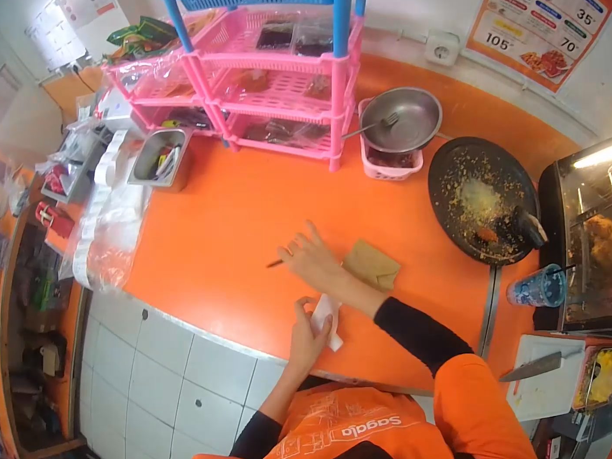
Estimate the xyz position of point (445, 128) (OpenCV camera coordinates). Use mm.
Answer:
(419, -313, 694)

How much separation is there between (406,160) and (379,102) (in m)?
0.166

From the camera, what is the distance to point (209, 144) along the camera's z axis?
70.6 cm

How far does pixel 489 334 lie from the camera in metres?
0.500

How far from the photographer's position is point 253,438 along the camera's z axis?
35.1 centimetres

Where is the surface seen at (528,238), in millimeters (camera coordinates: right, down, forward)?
(563, 21, 505)

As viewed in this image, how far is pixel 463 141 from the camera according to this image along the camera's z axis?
2.033ft

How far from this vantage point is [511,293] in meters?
0.505

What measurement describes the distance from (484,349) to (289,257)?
0.513 meters

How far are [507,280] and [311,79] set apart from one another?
27.74 inches

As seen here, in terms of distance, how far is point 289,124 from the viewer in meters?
0.659

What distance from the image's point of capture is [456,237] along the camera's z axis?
532 millimetres

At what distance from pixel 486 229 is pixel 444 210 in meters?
0.119

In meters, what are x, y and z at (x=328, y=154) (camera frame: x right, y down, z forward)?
(0.050, -0.173, 0.598)

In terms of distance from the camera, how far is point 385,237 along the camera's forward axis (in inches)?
23.96

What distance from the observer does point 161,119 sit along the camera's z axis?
27.88 inches
